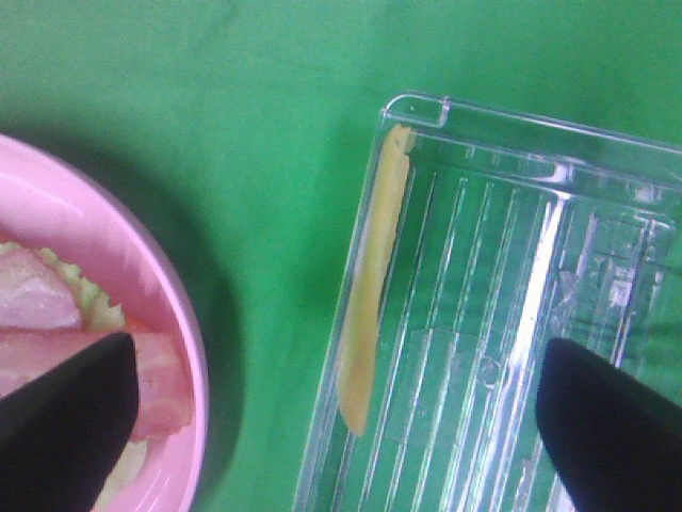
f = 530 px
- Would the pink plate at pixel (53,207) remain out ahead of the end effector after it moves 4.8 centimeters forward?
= Yes
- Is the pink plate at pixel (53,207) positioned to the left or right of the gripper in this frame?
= left
